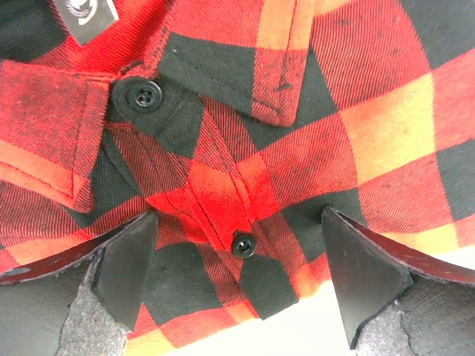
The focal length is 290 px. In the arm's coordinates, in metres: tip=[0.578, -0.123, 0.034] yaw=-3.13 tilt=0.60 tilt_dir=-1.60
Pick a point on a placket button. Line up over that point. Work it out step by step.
Placket button: pixel (243, 245)
Going straight down, the gripper lands at: (238, 215)
Offset right in the image ≈ 0.003 m
Offset up in the image ≈ -0.015 m
Image right, in the arm's axes = (cos(yaw), sin(yaw)) = (cos(-3.13), sin(-3.13)) = (-1.000, -0.012)
Image up, in the arm's axes = (-sin(yaw), cos(yaw)) = (0.012, -1.000)
Move = offset right · image right + offset up · image up = 0.003 · (-1.000, -0.012) + (-0.015) · (0.012, -1.000) = (-0.003, 0.015) m
Goal = tip + move = (0.578, -0.123) + (-0.003, 0.015) = (0.575, -0.108) m
Distance to move = √((-0.003)² + 0.015²) = 0.015 m
Already lined up (within 0.02 m)? 0.015 < 0.02, so yes
